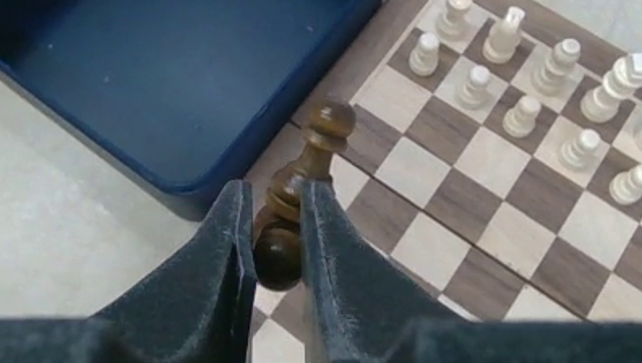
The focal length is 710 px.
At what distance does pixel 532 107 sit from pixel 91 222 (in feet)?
0.796

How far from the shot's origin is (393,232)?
36.1 cm

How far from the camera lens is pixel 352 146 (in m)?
0.374

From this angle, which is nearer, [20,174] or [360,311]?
[360,311]

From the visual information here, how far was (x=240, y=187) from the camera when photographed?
0.451 feet

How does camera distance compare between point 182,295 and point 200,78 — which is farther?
point 200,78

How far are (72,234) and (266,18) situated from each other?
170 mm

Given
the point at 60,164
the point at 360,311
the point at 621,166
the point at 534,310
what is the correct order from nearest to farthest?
the point at 360,311
the point at 534,310
the point at 621,166
the point at 60,164

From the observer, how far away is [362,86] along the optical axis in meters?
0.386

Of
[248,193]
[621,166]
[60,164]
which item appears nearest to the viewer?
[248,193]

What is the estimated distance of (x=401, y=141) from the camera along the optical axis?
1.233 ft

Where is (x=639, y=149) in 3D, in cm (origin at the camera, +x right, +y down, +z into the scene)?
(16.6, -1.7, 37.6)

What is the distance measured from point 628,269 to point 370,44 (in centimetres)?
17.6

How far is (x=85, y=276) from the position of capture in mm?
379

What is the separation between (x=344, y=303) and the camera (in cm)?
8.4

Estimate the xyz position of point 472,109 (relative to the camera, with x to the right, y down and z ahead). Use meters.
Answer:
(0.081, -0.039, 0.382)

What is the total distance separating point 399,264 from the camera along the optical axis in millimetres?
356

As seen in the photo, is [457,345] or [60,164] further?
[60,164]

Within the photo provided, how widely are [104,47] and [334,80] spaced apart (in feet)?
0.477

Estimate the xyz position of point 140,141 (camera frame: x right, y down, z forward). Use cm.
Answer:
(-10.4, -2.3, 40.0)

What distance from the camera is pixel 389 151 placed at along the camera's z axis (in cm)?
37.4

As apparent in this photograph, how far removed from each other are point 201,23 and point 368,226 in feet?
0.546

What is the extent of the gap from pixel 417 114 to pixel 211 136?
0.117 m
